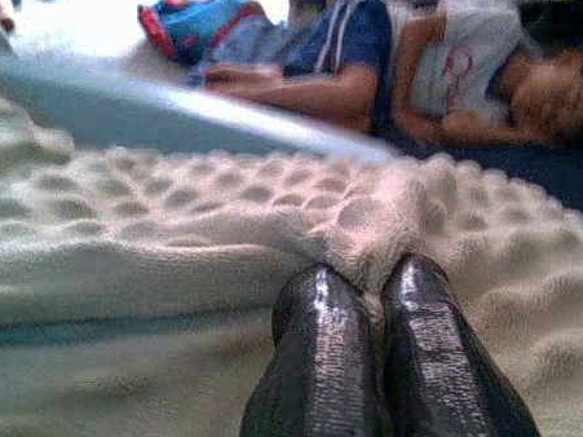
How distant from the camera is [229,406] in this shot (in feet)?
0.306

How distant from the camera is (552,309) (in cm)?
11.5

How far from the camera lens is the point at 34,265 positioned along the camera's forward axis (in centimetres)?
10.4

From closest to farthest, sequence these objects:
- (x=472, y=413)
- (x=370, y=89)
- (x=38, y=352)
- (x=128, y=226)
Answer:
1. (x=472, y=413)
2. (x=38, y=352)
3. (x=128, y=226)
4. (x=370, y=89)

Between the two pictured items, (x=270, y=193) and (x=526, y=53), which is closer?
(x=270, y=193)

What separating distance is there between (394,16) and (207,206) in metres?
0.921

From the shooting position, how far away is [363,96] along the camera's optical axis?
0.886 meters

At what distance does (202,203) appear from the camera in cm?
14.9

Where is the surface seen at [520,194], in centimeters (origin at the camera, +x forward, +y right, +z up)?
(16.5, 7.4, 0.8)

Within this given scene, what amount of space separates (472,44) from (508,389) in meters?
0.980

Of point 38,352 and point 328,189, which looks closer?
point 38,352

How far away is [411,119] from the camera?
0.970 m

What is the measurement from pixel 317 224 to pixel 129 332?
0.043m

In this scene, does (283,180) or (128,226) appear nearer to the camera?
(128,226)

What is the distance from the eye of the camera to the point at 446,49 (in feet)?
3.104

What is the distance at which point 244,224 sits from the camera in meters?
0.112

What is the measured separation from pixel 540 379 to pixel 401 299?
0.041 m

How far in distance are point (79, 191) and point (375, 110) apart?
82.5 centimetres

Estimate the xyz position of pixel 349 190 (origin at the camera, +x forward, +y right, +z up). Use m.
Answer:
(0.152, 0.017, 0.008)

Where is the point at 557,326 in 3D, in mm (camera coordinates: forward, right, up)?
(112, 60, -24)

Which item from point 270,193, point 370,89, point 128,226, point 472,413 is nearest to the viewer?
point 472,413

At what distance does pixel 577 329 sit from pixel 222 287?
78 millimetres

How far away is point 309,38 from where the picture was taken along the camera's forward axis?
1.006 metres
